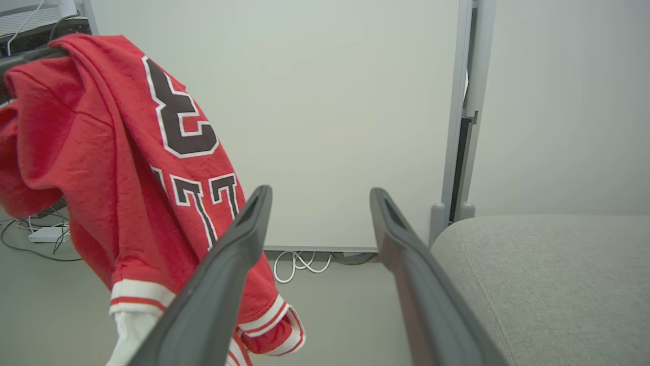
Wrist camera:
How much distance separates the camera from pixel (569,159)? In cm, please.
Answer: It's 64 centimetres away.
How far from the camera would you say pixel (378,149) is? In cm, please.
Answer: Close to 70 centimetres.
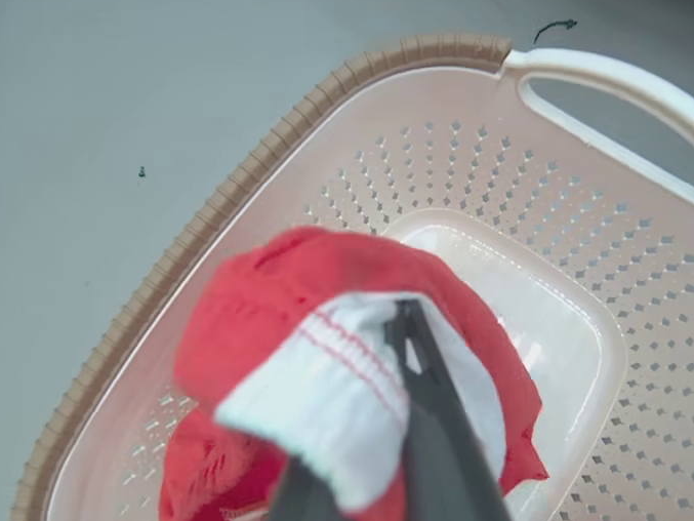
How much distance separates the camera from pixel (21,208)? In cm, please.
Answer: It's 41 centimetres away.
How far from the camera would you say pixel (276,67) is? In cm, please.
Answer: Close to 40 centimetres.
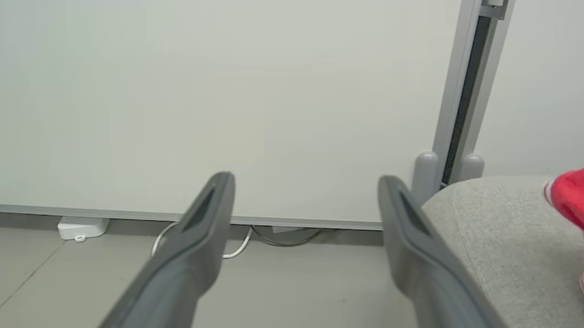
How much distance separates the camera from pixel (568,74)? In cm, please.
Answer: It's 56 centimetres away.
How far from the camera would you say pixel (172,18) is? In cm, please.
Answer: Close to 58 centimetres.
